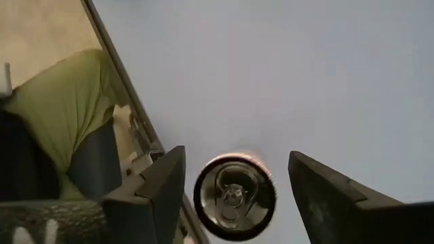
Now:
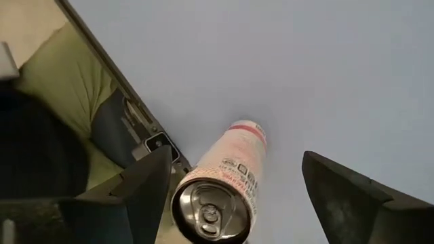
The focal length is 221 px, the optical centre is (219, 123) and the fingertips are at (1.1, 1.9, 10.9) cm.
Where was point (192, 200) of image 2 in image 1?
[216, 184]
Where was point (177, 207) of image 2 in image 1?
[198, 197]
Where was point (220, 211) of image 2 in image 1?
[244, 194]
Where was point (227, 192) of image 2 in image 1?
[253, 172]
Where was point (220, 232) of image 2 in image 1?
[239, 219]
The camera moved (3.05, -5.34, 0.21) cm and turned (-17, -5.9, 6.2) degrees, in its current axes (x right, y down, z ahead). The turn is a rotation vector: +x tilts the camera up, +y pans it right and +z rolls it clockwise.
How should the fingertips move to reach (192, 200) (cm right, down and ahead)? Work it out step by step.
Same point in image 1: (216, 184)
Lens distortion: small
Corrected for the turn = (216, 184) rotated by (17, 5.9, -6.2) degrees = (242, 116)
Parallax in y = 116 - 200 = -84 px
Pixels from centre = 116 - 123 = -7 px
Depth = (focal length * move down - pixels from centre * move ahead) / parallax = (221 * (-5.34) - (-7) * 0.21) / (-84) = (-1180.14 - (-1.47)) / (-84) = -1178.67 / (-84) = 14.0 cm
Right of the camera = (x - centre x) * depth / focal length = (192 - 219) * 14.0 / 221 = -1.7 cm
Down from the camera = (y - centre y) * depth / focal length = (200 - 123) * 14.0 / 221 = 4.9 cm
From the fingertips = (right, down, depth) - fingertips = (-1.7, 4.9, 14.0) - (1.1, 1.9, 10.9) = (-2.8, 3.0, 3.1) cm
Is that point where the fingertips would close? no
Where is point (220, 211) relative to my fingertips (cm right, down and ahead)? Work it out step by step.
Same point in image 1: (244, 194)
Lens distortion: small
Corrected for the turn = (244, 194) rotated by (17, 5.9, -6.2) degrees = (270, 123)
Parallax in y = 123 - 211 = -88 px
Pixels from centre = 123 - 123 = 0 px
Depth = (focal length * move down - pixels from centre * move ahead) / parallax = (221 * (-5.34) - 0 * 0.21) / (-88) = (-1180.14 - 0) / (-88) = -1180.14 / (-88) = 13.4 cm
Right of the camera = (x - centre x) * depth / focal length = (220 - 219) * 13.4 / 221 = 0.1 cm
Down from the camera = (y - centre y) * depth / focal length = (211 - 123) * 13.4 / 221 = 5.3 cm
From the fingertips = (right, down, depth) - fingertips = (0.1, 5.3, 13.4) - (1.1, 1.9, 10.9) = (-1.0, 3.4, 2.5) cm
Is that point where the fingertips would close? no
